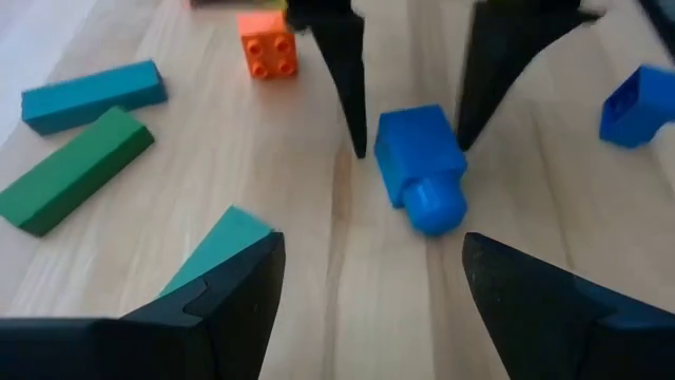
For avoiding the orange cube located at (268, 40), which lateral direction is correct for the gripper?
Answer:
right
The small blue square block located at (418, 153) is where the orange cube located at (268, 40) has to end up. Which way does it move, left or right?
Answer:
right
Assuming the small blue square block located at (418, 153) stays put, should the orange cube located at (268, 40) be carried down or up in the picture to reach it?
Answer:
down
